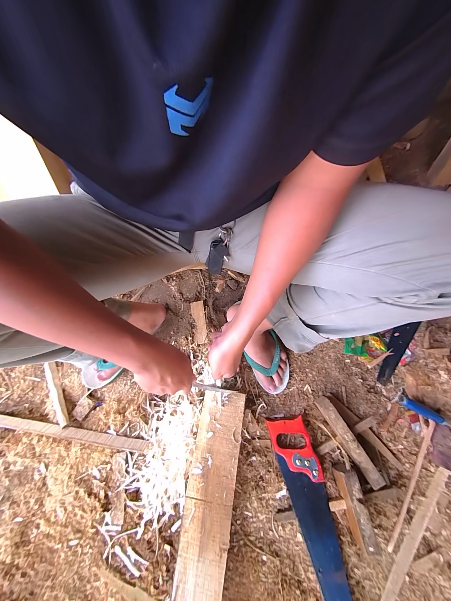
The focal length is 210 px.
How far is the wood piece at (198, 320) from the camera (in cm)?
60.0
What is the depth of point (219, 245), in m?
0.38
